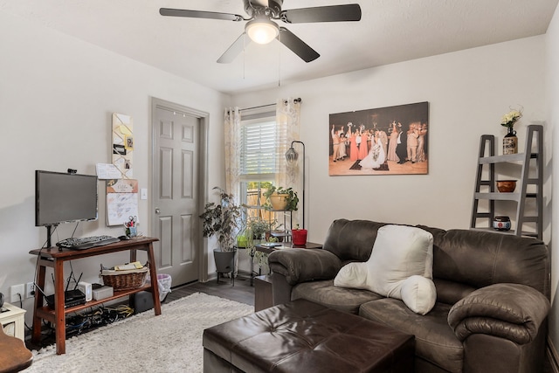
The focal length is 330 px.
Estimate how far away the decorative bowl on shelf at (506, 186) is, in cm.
268.4
